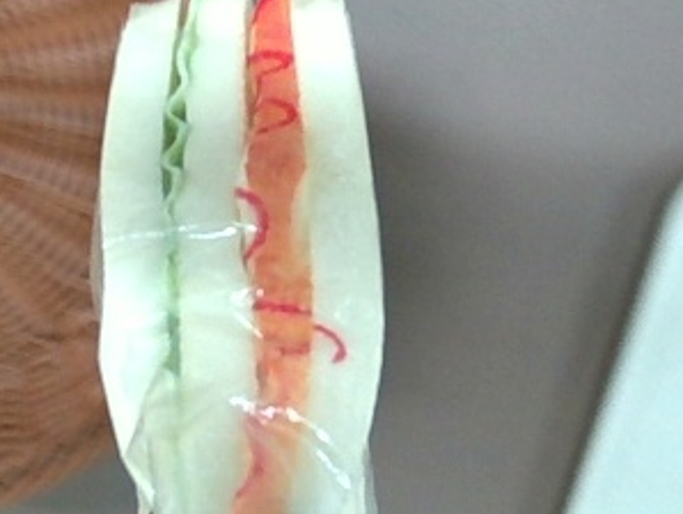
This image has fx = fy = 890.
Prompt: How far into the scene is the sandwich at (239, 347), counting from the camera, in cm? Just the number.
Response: 13.6

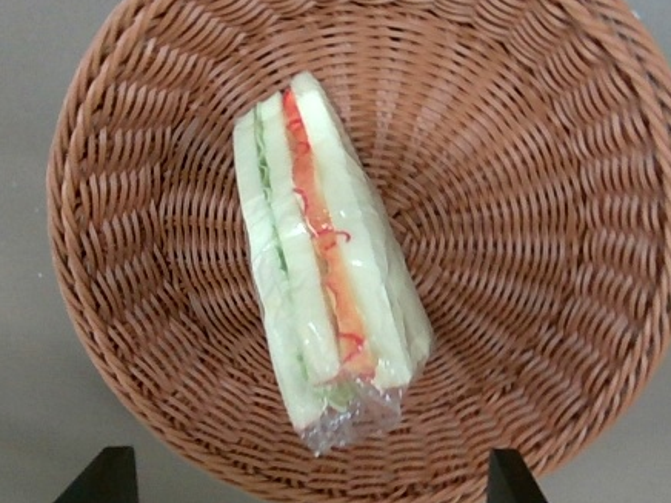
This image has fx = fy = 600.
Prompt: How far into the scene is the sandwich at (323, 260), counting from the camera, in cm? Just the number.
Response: 22.4

